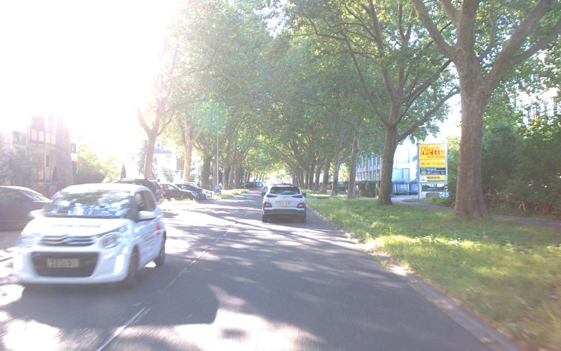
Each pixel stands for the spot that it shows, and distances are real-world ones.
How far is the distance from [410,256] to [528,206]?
21.4m

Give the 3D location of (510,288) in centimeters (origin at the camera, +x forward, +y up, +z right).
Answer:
(710, -139, 296)

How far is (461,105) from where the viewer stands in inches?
743

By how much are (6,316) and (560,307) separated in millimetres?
6275

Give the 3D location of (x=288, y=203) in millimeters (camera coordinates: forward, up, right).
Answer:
(21831, -1047, 298)

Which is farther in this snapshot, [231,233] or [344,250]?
[231,233]

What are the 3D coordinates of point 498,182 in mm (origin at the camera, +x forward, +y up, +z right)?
(31544, -382, 12452)

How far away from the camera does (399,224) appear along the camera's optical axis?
1810 centimetres

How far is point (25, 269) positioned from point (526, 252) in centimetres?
929

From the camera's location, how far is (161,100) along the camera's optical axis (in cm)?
3881

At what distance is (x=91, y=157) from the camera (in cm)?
5380

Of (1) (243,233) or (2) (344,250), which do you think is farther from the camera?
(1) (243,233)

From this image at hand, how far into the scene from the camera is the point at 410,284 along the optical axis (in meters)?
8.81

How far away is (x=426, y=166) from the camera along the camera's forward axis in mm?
48121

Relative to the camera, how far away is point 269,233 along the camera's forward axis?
682 inches

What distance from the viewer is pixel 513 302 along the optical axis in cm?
644

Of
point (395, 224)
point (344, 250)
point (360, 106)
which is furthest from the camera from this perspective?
point (360, 106)

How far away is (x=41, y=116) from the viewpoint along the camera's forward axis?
1793 inches

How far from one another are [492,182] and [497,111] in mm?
4677

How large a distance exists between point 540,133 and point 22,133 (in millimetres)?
33222

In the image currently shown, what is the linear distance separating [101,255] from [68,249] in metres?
0.48

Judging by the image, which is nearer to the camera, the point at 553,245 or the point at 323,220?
the point at 553,245

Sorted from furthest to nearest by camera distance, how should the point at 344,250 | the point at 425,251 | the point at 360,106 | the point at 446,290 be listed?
the point at 360,106 → the point at 344,250 → the point at 425,251 → the point at 446,290
